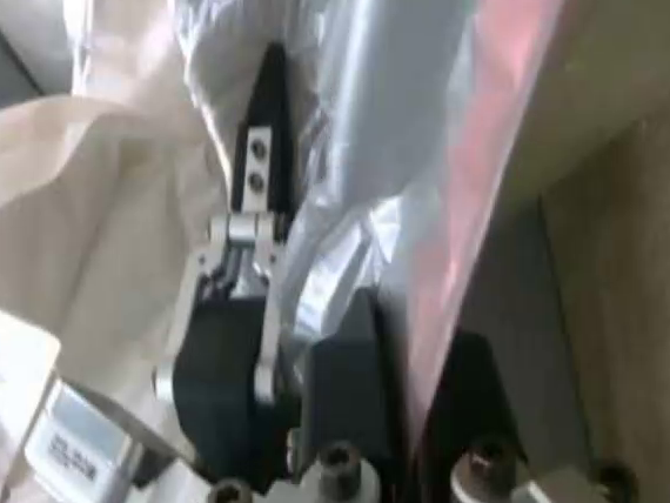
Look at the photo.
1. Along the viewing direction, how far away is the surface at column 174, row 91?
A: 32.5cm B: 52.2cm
B: 52.2cm
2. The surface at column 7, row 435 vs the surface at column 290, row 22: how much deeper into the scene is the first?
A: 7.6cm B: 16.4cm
B: 16.4cm
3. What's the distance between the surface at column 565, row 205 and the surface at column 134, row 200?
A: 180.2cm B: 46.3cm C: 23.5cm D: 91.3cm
B: 46.3cm
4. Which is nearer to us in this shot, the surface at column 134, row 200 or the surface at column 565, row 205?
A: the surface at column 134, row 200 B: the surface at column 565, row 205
A: the surface at column 134, row 200
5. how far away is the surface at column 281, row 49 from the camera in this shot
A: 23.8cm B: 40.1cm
A: 23.8cm
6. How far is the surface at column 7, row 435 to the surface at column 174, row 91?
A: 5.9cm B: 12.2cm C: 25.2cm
C: 25.2cm
